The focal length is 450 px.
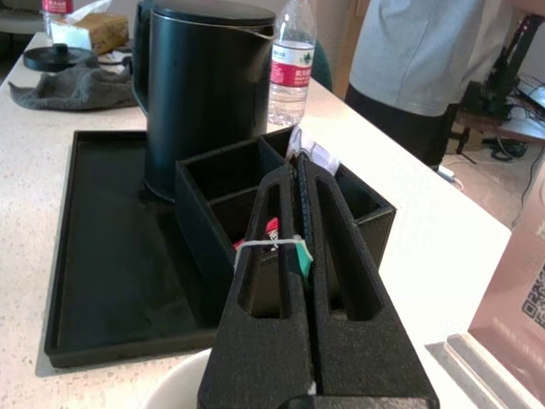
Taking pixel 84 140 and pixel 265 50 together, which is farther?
pixel 84 140

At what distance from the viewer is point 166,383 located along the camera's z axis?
0.18m

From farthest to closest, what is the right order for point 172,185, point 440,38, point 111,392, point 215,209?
point 440,38, point 172,185, point 215,209, point 111,392

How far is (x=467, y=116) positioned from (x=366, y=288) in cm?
109.8

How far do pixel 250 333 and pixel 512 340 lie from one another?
290mm

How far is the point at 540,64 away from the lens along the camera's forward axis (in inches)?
116.17

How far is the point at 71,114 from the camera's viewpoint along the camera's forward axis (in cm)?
64.3

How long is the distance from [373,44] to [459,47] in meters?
0.20

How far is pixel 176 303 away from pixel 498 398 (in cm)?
23.0

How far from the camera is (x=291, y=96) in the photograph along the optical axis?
0.69m

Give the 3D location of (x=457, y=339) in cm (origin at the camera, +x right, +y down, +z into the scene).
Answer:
(13.7, 10.0, 33.8)

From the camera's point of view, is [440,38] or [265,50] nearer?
[265,50]

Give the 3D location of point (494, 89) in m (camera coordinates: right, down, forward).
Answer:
(0.528, -0.274, 1.073)

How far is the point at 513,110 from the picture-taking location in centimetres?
112.8

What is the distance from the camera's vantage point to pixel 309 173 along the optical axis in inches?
4.64

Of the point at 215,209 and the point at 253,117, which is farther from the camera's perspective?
the point at 253,117

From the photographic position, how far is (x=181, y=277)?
362 mm

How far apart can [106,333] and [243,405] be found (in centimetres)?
26.7

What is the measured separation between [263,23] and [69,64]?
56.2 centimetres

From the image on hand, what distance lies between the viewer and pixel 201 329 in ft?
0.98

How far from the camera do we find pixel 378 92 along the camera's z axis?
43.69 inches

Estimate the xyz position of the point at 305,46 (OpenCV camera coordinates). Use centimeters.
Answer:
(4.8, -23.6, 66.8)

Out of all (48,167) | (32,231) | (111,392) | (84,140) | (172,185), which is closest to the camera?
(111,392)
